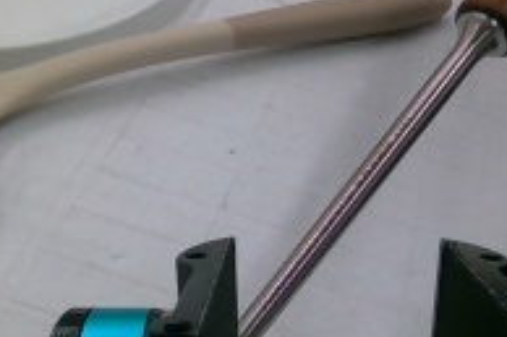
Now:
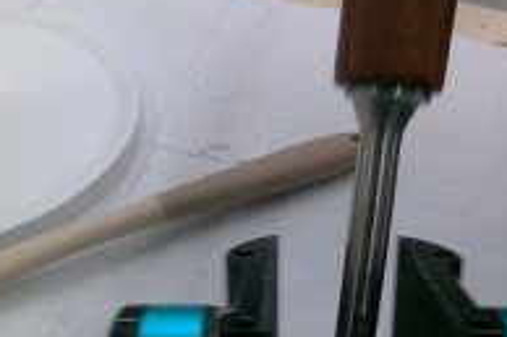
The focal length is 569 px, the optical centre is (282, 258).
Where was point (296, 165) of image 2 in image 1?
[369, 8]
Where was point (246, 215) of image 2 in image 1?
[313, 57]
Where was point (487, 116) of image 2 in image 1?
out of view
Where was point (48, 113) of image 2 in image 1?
out of view
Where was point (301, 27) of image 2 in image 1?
out of view
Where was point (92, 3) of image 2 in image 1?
out of view
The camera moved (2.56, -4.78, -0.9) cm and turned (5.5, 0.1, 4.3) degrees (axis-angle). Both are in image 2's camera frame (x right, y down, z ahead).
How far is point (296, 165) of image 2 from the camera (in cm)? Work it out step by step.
Same point in image 1: (369, 8)
Lens distortion: small
With the camera's turn undone = (369, 8) rotated by (-5.5, -0.1, -4.3) degrees = (349, 65)
Parallax in y = 65 − 165 = -100 px
Pixels from centre = 65 − 258 = -193 px
Depth = (focal length × move down − pixels from centre × move ahead) / parallax = (569 × (-4.78) − (-193) × (-0.9)) / (-100) = (-2719.82 − 173.7) / (-100) = -2893.52 / (-100) = 28.9 cm
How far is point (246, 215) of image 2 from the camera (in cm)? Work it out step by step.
Same point in image 1: (313, 57)
Lens distortion: small
With the camera's turn undone = (313, 57) rotated by (-5.5, -0.1, -4.3) degrees = (298, 115)
Parallax in y = 115 − 215 = -100 px
Pixels from centre = 115 − 258 = -143 px
Depth = (focal length × move down − pixels from centre × move ahead) / parallax = (569 × (-4.78) − (-143) × (-0.9)) / (-100) = (-2719.82 − 128.7) / (-100) = -2848.52 / (-100) = 28.5 cm
